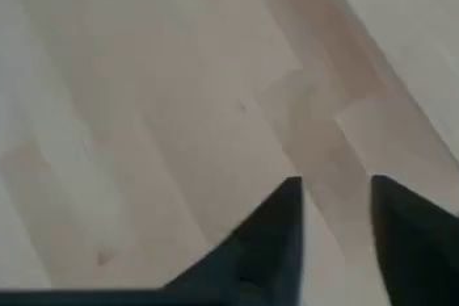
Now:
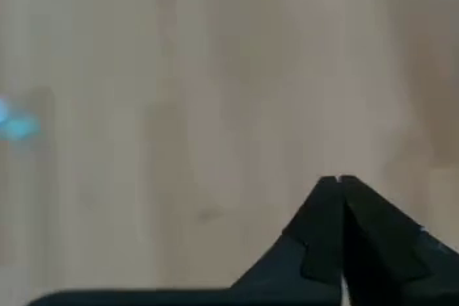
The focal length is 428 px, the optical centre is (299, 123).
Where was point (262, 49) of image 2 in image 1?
[99, 39]
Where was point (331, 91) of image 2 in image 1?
[193, 59]
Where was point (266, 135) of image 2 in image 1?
[138, 143]
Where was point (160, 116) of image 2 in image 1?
[19, 164]
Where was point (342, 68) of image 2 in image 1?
[198, 25]
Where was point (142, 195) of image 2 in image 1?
[33, 259]
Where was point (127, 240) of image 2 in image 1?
out of view
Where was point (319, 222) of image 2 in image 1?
on the gripper
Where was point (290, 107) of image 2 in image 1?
[153, 98]
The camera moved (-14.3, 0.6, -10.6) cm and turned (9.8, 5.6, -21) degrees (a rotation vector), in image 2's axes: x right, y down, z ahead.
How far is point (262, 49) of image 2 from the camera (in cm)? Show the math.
Same point in image 1: (99, 39)
Lens distortion: small
Without the rotation = (99, 39) rotated by (-9.8, -5.6, 21) degrees = (86, 35)
Parallax in x = 86 - 262 = -176 px
Pixels from centre = 86 - 299 = -213 px
Depth = (focal length · move right - pixels from centre · move ahead) / parallax = (428 · (-14.3) - (-213) · (-10.6)) / (-176) = (-6120.4 - 2257.8) / (-176) = -8378.2 / (-176) = 47.6 cm
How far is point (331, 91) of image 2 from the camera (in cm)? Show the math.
Same point in image 1: (193, 59)
Lens distortion: small
Without the rotation = (193, 59) rotated by (-9.8, -5.6, 21) degrees = (168, 89)
Parallax in x = 168 - 331 = -163 px
Pixels from centre = 168 - 299 = -131 px
Depth = (focal length · move right - pixels from centre · move ahead) / parallax = (428 · (-14.3) - (-131) · (-10.6)) / (-163) = (-6120.4 - 1388.6) / (-163) = -7509 / (-163) = 46.1 cm
